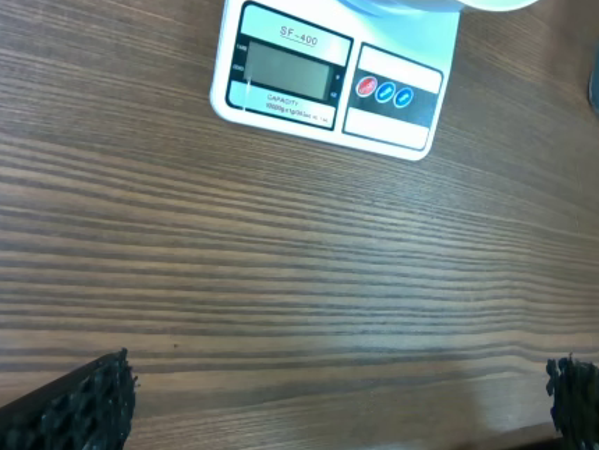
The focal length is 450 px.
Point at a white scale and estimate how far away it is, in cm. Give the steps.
Pixel: (332, 70)
Edge pixels: (315, 140), (344, 2)
Apparent span = sqrt((344 - 315)^2 + (140 - 2)^2) = 141 px
Actual span ≈ 8.0 cm
Depth = focal length * actual span / apparent span = 450 * 8.0 / 141 = 25.5 cm
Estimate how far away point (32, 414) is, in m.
0.07
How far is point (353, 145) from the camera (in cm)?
28.5
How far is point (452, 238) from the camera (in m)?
0.36
